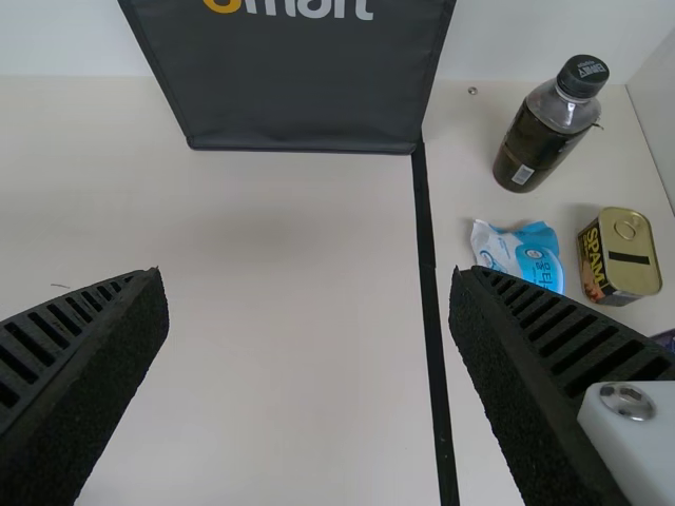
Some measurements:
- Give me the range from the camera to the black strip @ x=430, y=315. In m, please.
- The black strip @ x=430, y=315 sits about 0.455 metres away.
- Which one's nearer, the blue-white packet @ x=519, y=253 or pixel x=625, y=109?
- The blue-white packet @ x=519, y=253 is the nearer one.
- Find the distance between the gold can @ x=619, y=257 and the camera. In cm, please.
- Roughly 44.2 centimetres.
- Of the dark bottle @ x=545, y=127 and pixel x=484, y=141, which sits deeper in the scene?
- Looks like pixel x=484, y=141.
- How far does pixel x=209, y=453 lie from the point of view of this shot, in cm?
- Pixel x=209, y=453 sits about 39.0 centimetres away.
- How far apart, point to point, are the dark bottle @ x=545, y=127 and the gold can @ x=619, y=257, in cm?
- approx 16.2 centimetres
